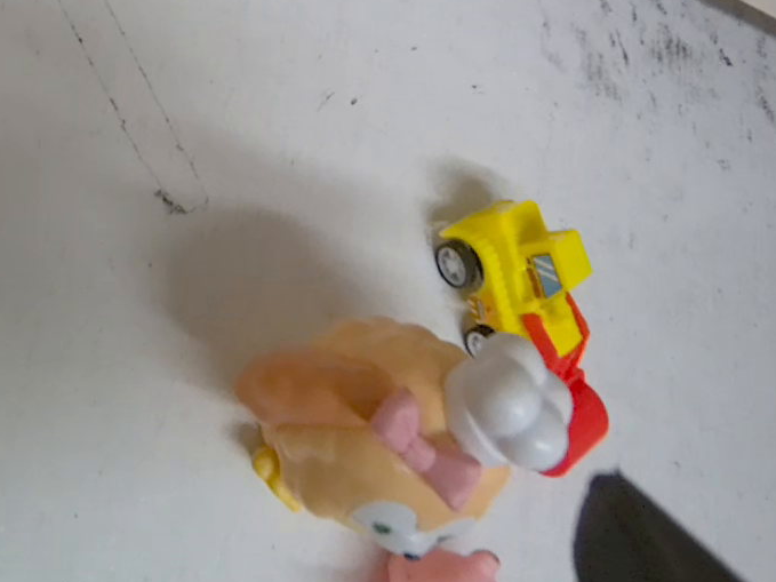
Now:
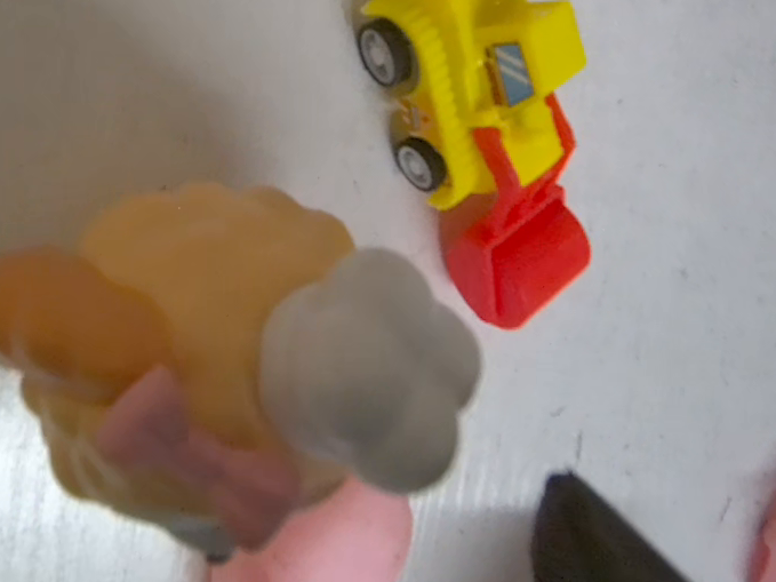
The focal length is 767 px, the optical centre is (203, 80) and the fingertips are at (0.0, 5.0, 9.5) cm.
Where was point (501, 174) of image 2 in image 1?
[543, 348]
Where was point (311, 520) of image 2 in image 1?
out of view
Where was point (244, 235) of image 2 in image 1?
[414, 336]
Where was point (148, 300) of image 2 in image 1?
[373, 365]
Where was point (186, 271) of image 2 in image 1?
[392, 352]
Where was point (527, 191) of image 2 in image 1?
[562, 362]
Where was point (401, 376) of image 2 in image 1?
[534, 404]
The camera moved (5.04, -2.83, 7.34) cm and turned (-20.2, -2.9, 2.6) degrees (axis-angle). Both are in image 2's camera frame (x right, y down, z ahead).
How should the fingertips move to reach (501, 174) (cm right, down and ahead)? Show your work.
In image 1: (543, 348)
Lens distortion: small, but non-square pixels can throw off triangulation
Depth by eye ≈ 14.4 cm
Right of the camera ≈ 5.6 cm
Down from the camera ≈ 1.6 cm
Offset = (right, down, depth) − fingertips = (5.6, 1.6, 14.4) − (0.0, 5.0, 9.5) = (5.6, -3.4, 4.9) cm
Between the fingers? no
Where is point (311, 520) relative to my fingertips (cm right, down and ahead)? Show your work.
In image 1: out of view, so can't triangulate
Depth by eye ≈ 13.4 cm
Right of the camera ≈ 1.9 cm
Down from the camera ≈ 7.2 cm
Offset = (right, down, depth) − fingertips = (1.9, 7.2, 13.4) − (0.0, 5.0, 9.5) = (1.9, 2.2, 3.9) cm
Between the fingers? no
